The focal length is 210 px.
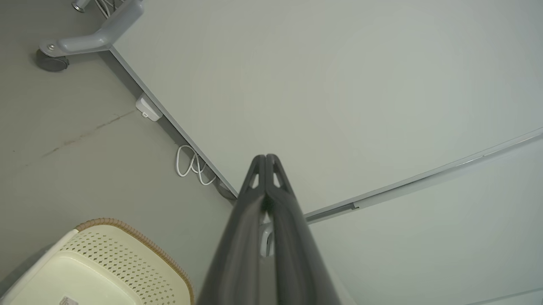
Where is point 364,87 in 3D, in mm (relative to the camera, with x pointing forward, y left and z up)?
(655, -295, 184)

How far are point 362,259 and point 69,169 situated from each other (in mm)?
1267

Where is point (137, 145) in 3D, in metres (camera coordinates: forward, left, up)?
(0.667, 0.436, 0.003)

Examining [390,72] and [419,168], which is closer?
[390,72]

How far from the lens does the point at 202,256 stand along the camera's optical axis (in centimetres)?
70.2

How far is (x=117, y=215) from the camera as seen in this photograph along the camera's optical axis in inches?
20.60

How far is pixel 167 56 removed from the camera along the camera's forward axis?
650 millimetres

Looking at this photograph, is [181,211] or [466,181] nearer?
[181,211]

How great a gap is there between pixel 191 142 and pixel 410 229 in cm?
105.0

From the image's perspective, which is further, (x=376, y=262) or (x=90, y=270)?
(x=376, y=262)

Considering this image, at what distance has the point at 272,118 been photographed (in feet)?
2.40

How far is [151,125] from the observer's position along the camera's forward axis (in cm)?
75.4

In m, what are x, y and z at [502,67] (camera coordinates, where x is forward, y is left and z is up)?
(0.586, -0.696, 0.237)

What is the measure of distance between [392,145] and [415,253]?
688mm

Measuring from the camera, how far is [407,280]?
3.801 ft

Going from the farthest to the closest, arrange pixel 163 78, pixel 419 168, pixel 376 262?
1. pixel 376 262
2. pixel 419 168
3. pixel 163 78

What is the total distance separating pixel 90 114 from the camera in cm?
57.2

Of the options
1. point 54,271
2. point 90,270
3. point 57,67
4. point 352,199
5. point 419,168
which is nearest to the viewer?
point 54,271

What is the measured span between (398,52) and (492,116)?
1.359 feet

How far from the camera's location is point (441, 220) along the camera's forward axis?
90.8 centimetres

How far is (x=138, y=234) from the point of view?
394 mm

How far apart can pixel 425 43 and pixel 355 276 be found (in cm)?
120.6

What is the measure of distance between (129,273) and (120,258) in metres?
0.05
